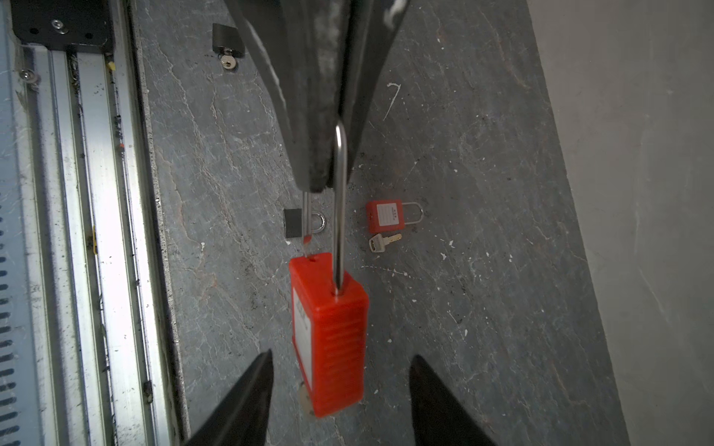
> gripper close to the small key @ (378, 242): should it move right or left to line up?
right
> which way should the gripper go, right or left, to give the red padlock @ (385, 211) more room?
left
